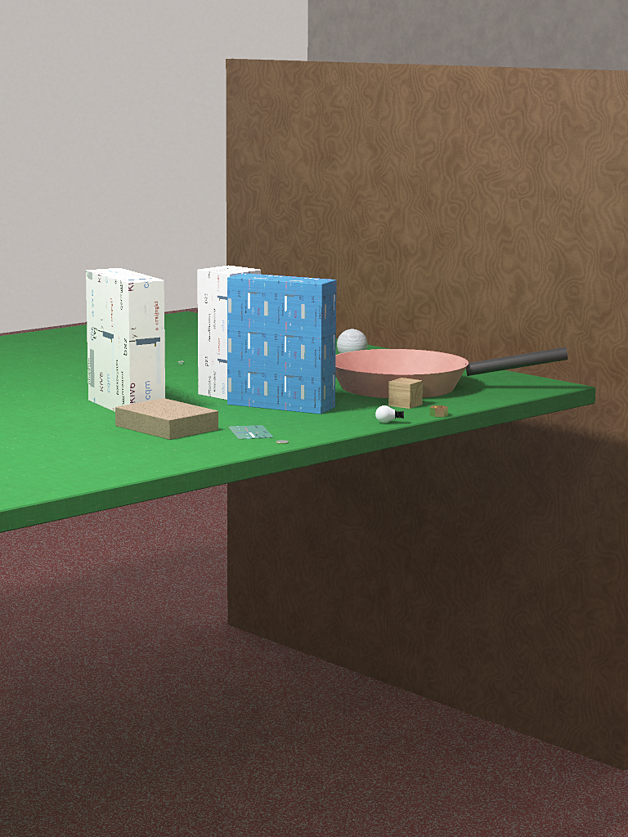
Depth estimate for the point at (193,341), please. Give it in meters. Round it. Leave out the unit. 3.5
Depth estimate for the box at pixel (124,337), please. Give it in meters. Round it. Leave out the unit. 2.8
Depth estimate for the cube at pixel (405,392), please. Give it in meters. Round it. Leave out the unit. 2.9
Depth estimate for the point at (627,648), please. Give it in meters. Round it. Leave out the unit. 3.3
